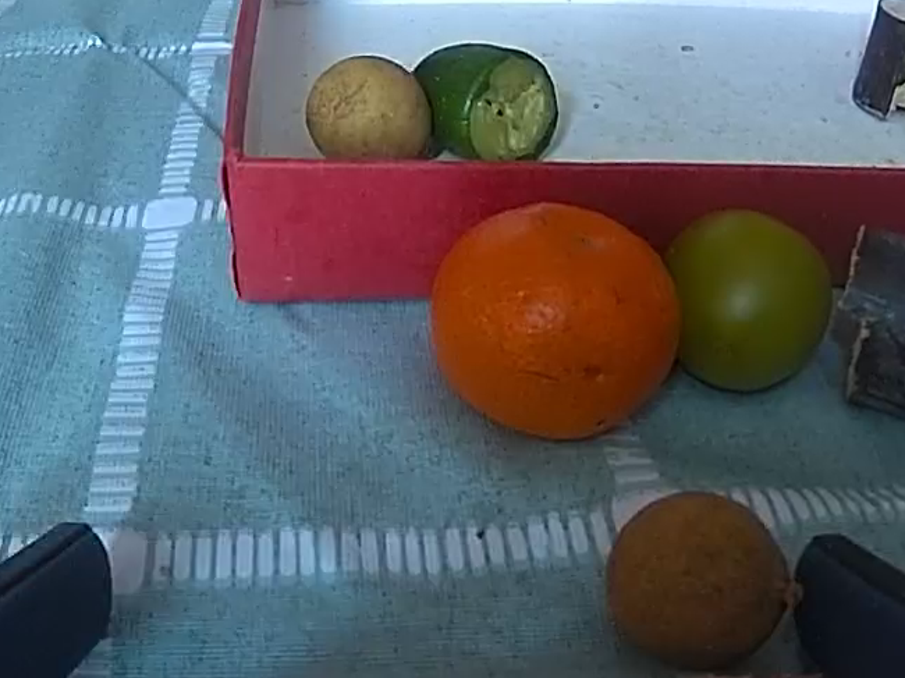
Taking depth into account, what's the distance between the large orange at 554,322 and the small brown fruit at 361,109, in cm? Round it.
9 cm
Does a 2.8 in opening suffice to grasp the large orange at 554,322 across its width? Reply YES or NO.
YES
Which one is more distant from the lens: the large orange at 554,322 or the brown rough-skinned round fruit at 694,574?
the large orange
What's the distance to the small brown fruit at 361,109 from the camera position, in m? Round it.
0.24 m
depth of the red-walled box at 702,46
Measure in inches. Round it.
13 in
